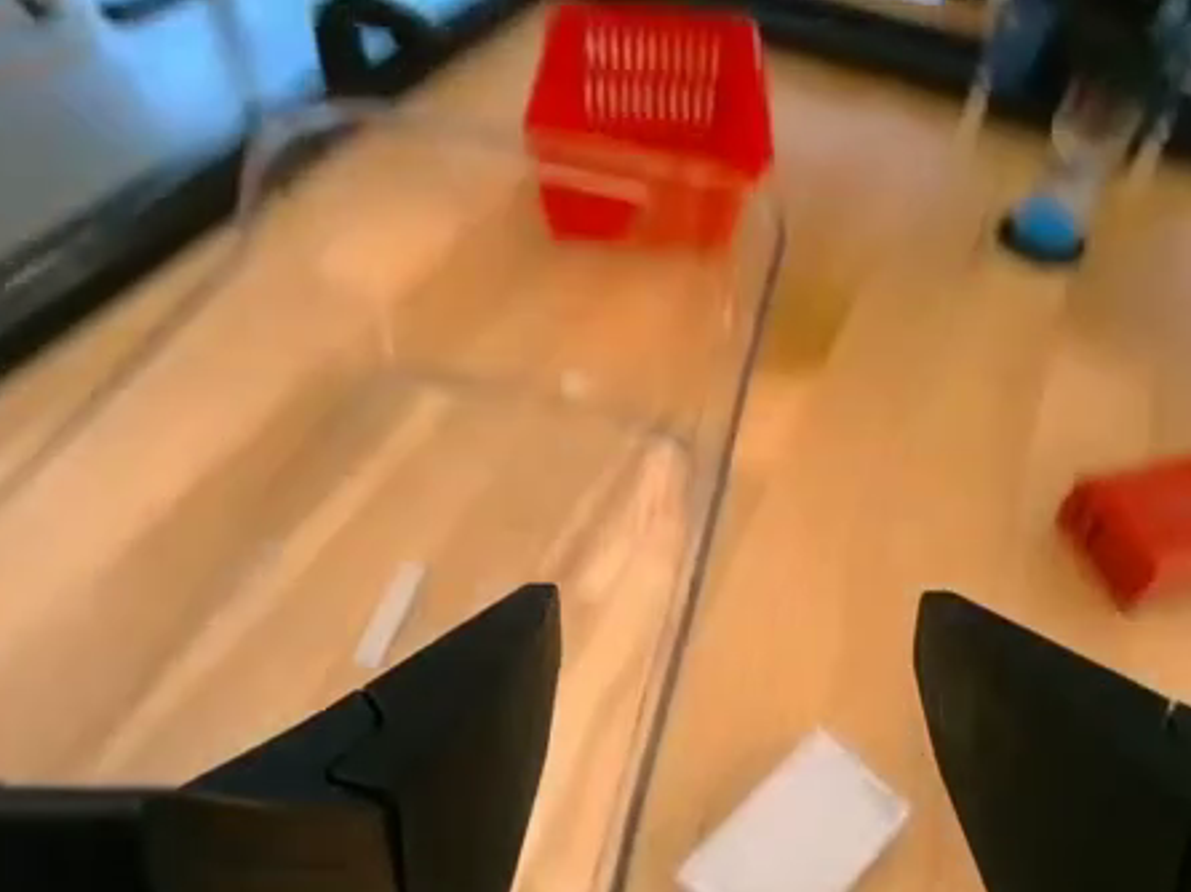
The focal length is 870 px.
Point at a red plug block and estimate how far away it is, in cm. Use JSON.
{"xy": [1170, 532], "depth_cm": 29.8}
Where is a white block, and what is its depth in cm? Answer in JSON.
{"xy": [773, 869], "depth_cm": 22.7}
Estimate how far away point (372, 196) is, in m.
0.44
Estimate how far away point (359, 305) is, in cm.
38.3
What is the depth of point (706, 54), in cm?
48.2
